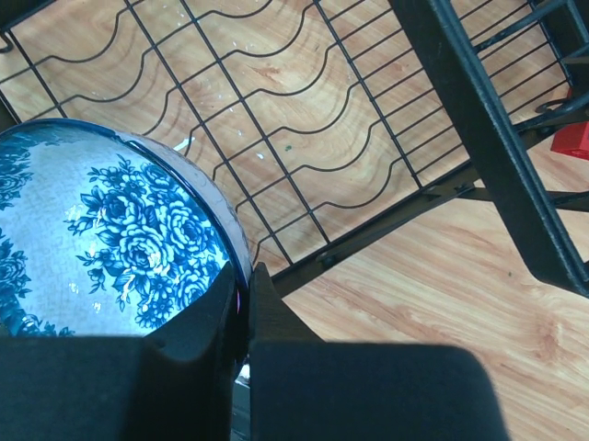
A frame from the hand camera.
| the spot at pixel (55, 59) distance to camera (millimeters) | 303 |
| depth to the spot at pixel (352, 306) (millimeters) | 367 |
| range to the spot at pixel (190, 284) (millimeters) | 180 |
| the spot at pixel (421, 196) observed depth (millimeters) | 325 |
